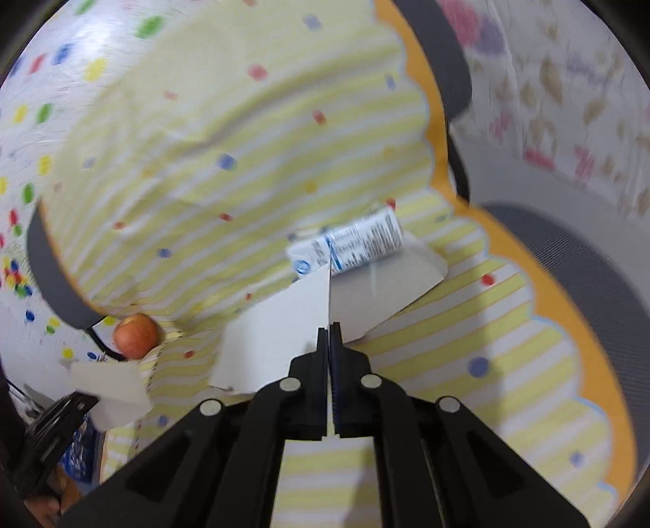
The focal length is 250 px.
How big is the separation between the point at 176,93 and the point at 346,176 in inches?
8.09

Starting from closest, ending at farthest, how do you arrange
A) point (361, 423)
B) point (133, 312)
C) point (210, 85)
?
1. point (361, 423)
2. point (210, 85)
3. point (133, 312)

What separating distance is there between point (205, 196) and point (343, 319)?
7.24 inches

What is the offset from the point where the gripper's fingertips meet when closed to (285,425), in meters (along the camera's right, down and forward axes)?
(-0.013, 0.009, -0.064)

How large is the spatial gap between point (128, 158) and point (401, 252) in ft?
1.008

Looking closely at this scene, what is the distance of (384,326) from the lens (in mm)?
187

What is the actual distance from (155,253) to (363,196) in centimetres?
25.4

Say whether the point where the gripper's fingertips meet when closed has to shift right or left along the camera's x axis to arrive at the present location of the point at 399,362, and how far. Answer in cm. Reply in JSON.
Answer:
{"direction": "right", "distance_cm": 5.1}

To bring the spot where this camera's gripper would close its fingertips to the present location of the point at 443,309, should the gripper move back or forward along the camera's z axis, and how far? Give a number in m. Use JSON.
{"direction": "forward", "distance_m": 0.044}

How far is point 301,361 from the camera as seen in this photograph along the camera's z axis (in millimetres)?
95

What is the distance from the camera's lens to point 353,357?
3.77 inches

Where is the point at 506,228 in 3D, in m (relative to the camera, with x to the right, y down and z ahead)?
(0.171, -0.043, 0.187)

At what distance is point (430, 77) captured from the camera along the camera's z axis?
6.74 inches

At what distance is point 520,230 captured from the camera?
17.6cm

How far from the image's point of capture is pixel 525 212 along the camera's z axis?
184mm

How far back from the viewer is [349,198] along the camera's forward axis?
26.3 cm

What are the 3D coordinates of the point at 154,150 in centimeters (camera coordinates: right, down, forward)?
(-17.4, -12.8, 19.0)

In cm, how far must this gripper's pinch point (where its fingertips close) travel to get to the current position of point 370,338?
6.7

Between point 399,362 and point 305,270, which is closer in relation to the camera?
point 399,362

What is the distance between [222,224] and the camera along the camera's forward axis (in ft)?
0.840

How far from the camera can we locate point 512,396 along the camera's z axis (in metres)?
0.105

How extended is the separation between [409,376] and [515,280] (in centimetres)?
11.1

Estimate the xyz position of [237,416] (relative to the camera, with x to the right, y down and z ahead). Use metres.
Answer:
(-0.029, 0.046, 0.069)

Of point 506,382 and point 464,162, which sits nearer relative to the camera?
point 506,382

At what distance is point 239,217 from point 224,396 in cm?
18.1

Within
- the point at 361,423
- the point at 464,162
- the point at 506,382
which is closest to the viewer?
the point at 361,423

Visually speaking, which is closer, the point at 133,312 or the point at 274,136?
the point at 274,136
